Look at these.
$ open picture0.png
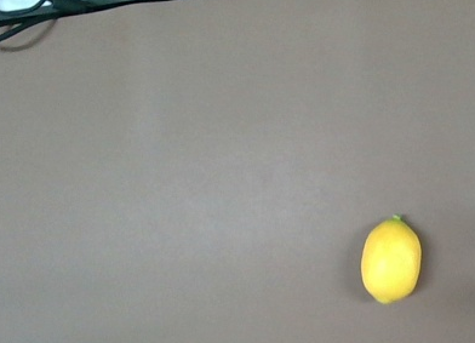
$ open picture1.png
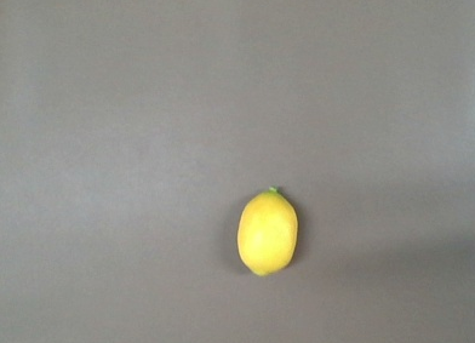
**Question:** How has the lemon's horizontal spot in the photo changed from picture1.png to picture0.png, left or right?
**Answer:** right

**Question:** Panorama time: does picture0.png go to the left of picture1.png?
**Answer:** yes

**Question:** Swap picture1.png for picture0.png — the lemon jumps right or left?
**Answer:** right

